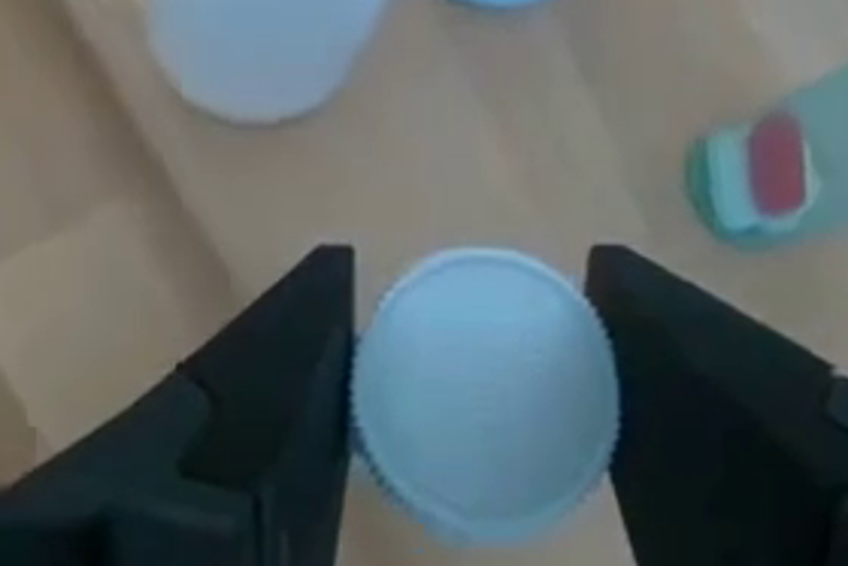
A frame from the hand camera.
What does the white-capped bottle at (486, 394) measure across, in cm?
2.5cm
